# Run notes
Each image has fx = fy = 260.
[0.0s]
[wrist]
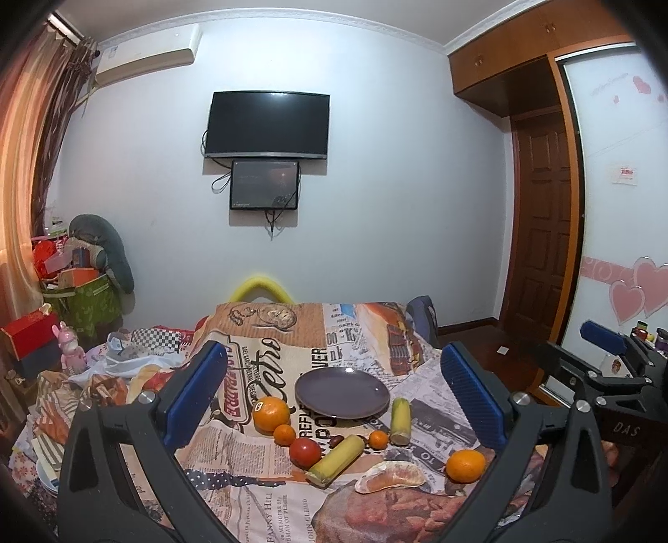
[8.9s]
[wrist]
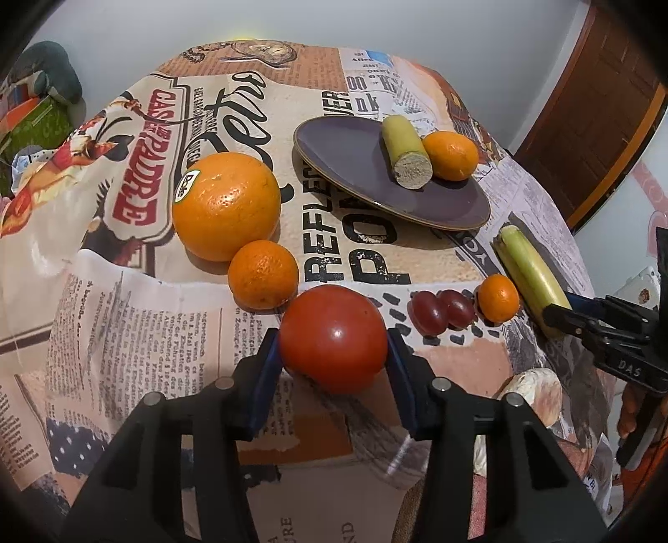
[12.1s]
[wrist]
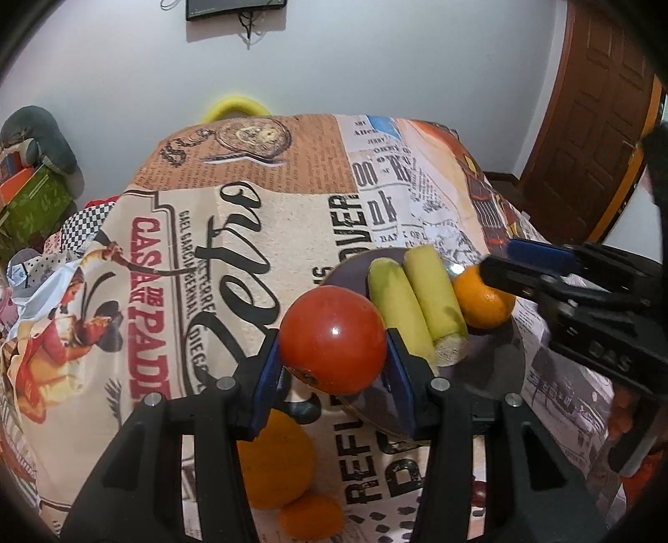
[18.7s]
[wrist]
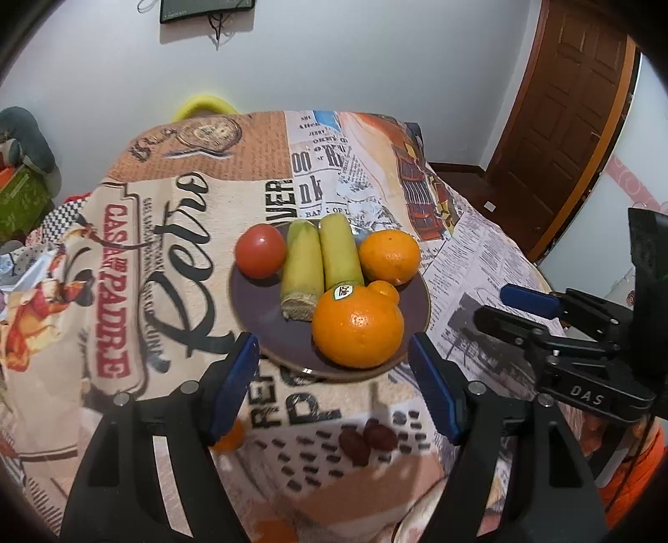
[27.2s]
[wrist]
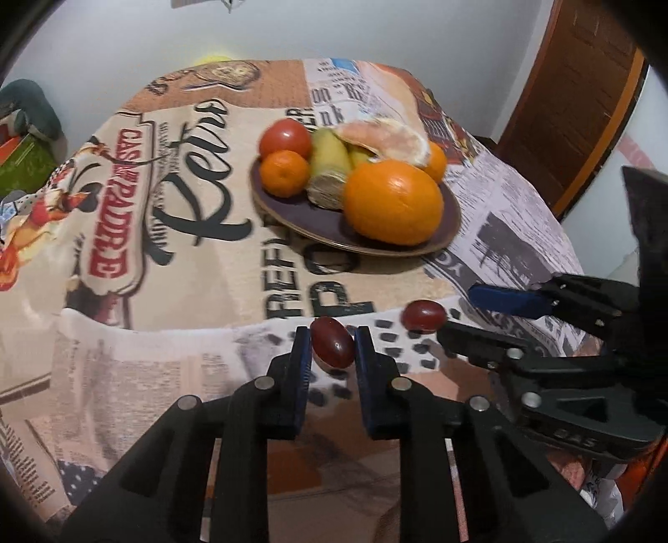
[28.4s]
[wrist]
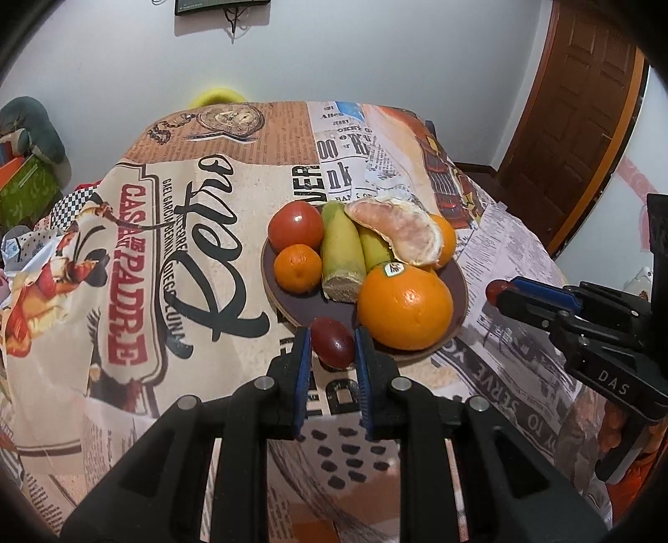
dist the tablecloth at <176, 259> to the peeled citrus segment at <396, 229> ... 0.2 m
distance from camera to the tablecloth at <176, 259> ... 0.2 m
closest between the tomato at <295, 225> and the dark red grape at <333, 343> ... the dark red grape
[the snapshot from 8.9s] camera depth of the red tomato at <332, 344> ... 0.1 m
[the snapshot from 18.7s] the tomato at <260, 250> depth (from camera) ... 0.2 m
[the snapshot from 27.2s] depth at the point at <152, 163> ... 0.2 m
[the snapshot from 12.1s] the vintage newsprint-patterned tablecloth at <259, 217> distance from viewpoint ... 0.3 m
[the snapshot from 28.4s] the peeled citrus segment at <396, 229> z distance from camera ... 0.2 m
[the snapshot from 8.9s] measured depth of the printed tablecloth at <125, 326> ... 0.1 m
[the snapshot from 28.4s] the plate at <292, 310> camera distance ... 0.2 m
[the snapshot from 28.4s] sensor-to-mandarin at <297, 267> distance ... 0.2 m
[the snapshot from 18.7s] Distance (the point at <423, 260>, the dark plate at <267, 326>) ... 0.2 m
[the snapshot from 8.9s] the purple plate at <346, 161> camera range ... 0.2 m
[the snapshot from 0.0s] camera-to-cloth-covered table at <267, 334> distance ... 0.7 m
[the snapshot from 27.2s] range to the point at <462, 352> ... 0.1 m
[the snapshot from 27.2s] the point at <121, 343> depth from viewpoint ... 0.1 m
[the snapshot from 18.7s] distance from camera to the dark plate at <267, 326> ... 0.2 m
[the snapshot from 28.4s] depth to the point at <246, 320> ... 0.2 m
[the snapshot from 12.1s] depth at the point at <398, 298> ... 0.2 m
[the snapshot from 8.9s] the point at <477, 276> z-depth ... 0.2 m
